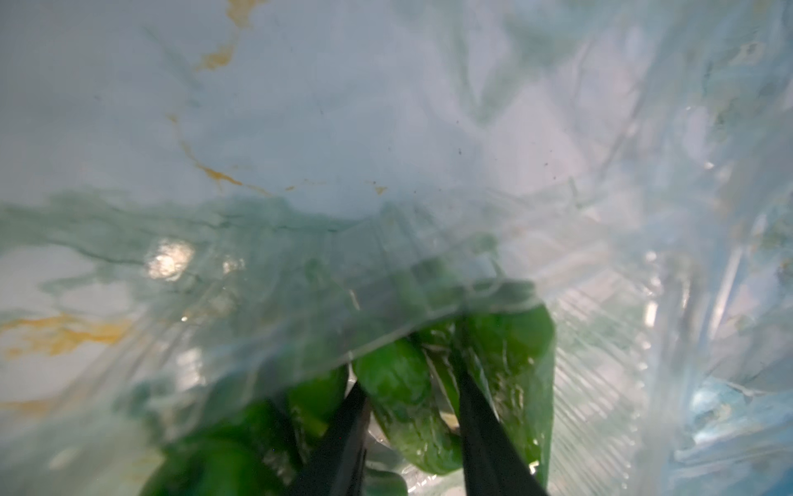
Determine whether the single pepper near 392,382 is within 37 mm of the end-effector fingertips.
yes
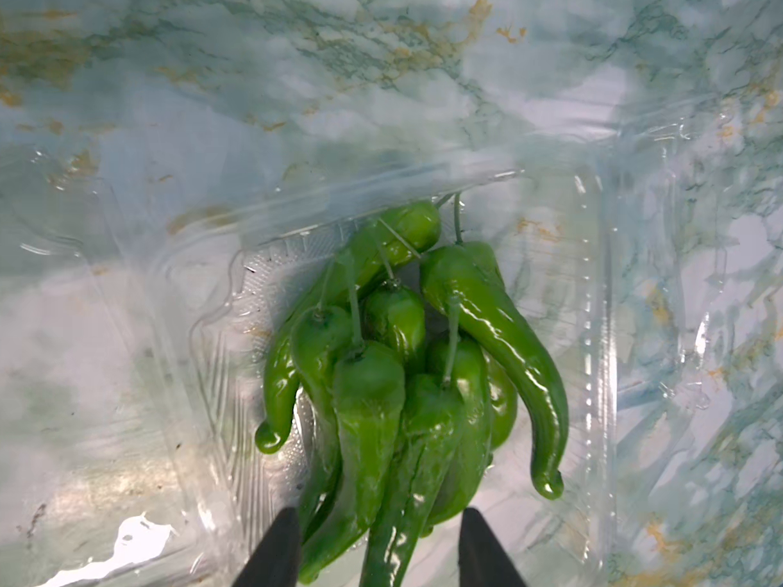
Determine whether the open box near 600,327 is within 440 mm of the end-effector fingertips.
yes
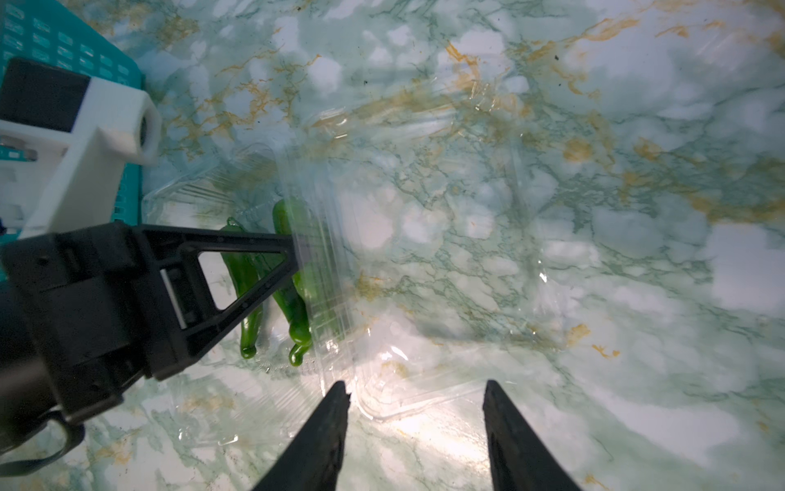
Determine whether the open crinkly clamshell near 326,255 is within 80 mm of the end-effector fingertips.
no
